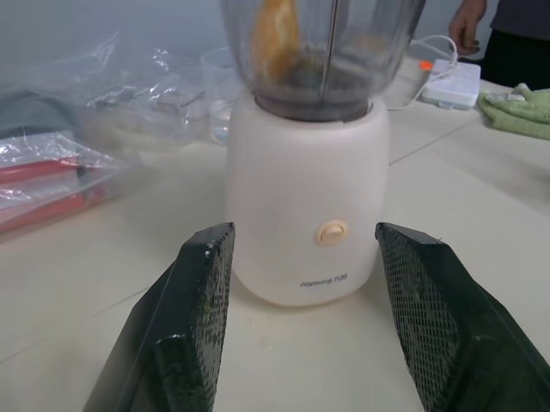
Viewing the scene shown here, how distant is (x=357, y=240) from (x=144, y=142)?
13.44 inches

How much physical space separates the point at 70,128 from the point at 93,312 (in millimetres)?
245

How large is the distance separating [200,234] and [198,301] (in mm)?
27

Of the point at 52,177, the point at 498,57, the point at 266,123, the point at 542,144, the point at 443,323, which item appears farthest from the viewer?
the point at 498,57

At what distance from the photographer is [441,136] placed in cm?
51.7

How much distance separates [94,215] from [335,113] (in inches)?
11.63

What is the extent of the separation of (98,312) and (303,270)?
0.578 feet

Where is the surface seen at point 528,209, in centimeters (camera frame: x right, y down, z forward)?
(29.6, 0.6, 38.1)

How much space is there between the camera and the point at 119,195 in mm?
394

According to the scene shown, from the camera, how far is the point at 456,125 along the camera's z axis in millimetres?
546

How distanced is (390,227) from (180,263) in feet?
0.191

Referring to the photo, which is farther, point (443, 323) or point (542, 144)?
point (542, 144)

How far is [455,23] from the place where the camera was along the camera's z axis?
0.804m

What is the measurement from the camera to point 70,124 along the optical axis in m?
0.419

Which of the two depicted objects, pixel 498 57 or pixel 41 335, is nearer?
pixel 41 335

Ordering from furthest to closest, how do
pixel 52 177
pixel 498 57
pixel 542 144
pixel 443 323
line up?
pixel 498 57 → pixel 542 144 → pixel 52 177 → pixel 443 323

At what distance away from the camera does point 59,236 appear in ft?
1.140

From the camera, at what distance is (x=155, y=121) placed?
1.485 feet

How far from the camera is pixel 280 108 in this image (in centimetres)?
20.8

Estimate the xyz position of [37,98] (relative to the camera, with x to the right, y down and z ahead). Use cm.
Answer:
(-30.6, -14.0, 43.6)

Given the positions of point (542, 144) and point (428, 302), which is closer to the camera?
point (428, 302)

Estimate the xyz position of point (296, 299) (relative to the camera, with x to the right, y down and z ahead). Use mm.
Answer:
(19, 77, 272)

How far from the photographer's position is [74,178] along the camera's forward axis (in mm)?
363
